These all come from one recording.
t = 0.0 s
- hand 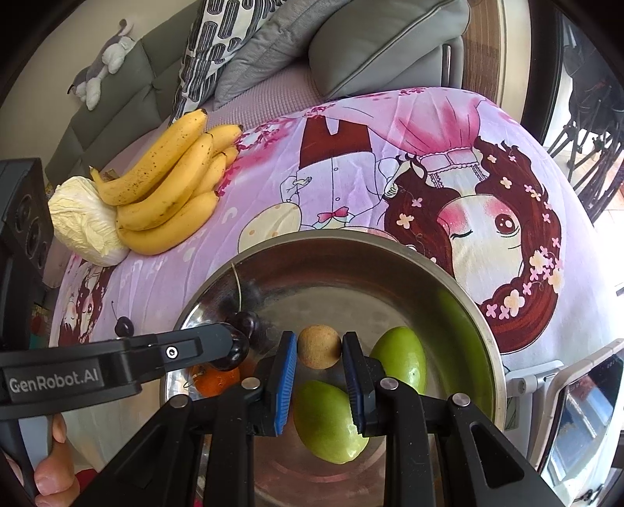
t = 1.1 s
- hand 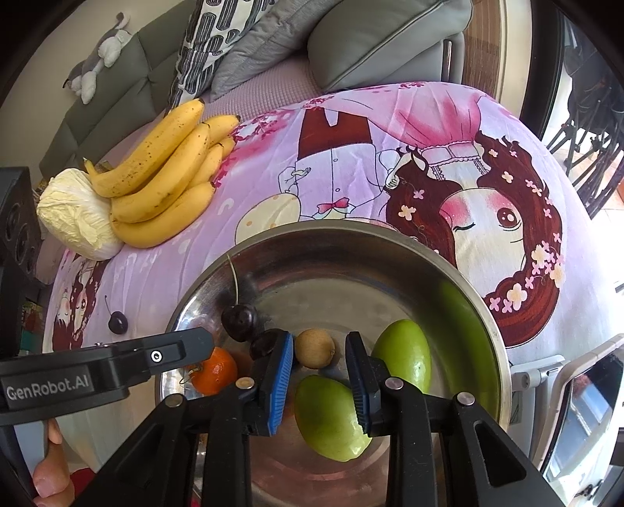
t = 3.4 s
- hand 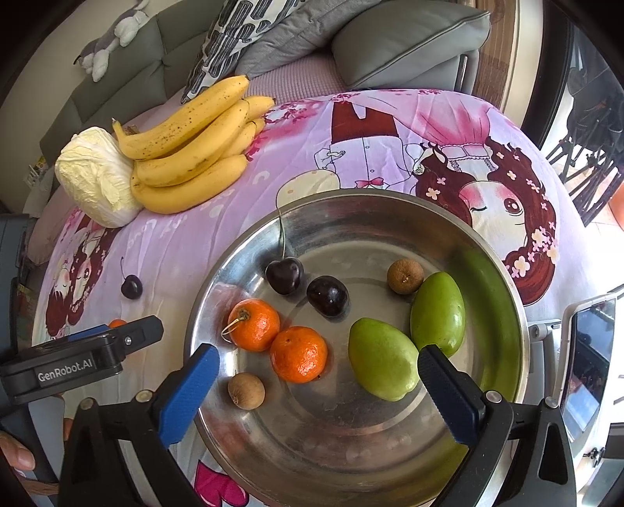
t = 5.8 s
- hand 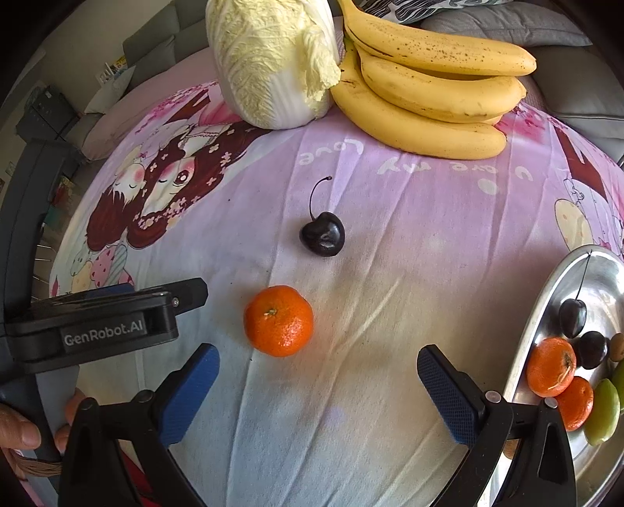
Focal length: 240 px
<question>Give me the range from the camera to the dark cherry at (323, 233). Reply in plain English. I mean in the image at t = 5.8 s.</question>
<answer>The depth is 144 millimetres.</answer>
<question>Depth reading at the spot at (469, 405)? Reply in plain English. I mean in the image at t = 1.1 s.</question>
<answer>60 millimetres or so.</answer>
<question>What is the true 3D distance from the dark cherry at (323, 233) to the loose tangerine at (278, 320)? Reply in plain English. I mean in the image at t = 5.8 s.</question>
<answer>~59 millimetres</answer>
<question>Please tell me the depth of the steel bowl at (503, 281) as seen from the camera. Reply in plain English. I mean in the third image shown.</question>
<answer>About 125 millimetres from the camera.</answer>
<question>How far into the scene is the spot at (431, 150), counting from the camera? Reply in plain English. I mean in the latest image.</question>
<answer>Close to 162 millimetres.</answer>
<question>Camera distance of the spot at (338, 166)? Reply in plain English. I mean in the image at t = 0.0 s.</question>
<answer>It's about 224 millimetres away.</answer>
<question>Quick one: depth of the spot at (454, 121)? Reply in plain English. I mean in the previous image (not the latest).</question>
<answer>That's 228 millimetres.</answer>
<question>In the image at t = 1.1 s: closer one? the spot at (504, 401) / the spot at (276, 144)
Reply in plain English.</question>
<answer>The spot at (504, 401).</answer>
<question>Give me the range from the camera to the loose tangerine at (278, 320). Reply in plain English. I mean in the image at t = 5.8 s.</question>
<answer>That's 121 millimetres.</answer>
